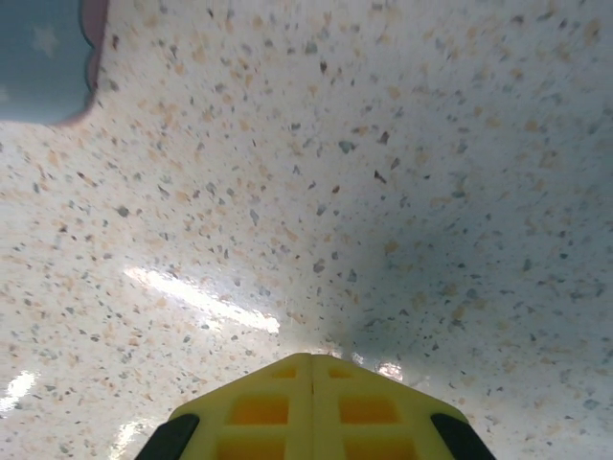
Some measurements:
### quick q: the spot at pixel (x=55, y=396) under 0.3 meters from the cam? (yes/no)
yes

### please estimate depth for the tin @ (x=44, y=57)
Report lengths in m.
about 0.089 meters

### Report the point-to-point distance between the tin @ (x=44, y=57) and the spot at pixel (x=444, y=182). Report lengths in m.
about 0.103 meters

